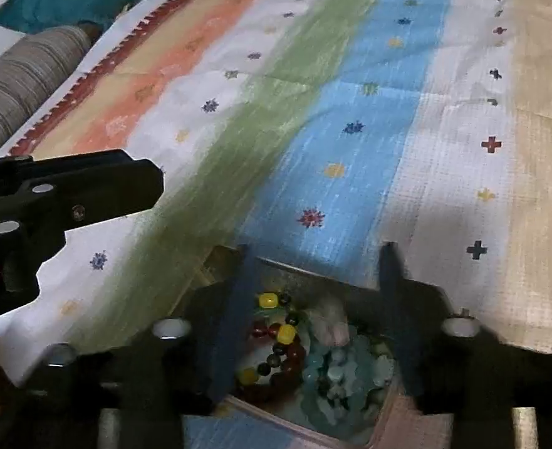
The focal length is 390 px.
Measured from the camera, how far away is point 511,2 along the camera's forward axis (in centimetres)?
44.0

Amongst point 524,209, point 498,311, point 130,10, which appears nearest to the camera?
point 498,311

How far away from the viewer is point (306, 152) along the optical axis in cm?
37.8

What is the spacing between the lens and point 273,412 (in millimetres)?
248

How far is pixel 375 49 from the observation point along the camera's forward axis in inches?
17.65

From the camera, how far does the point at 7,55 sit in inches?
24.79

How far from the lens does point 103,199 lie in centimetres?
11.7

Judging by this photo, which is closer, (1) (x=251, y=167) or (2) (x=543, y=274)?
(2) (x=543, y=274)

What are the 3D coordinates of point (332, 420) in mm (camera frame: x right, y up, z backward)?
(33, -133, -234)

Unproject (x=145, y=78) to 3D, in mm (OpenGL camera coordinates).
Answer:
(-207, 217, -543)

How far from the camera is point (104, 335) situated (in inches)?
12.03

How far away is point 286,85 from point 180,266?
0.255 metres

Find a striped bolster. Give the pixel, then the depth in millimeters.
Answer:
(11,93), 566 millimeters

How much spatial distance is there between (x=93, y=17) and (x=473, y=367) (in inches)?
33.61

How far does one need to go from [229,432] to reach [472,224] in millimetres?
244

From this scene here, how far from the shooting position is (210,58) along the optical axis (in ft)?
1.730

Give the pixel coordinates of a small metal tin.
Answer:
(374, 435)

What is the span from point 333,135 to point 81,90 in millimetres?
474

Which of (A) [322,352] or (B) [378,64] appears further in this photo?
(B) [378,64]
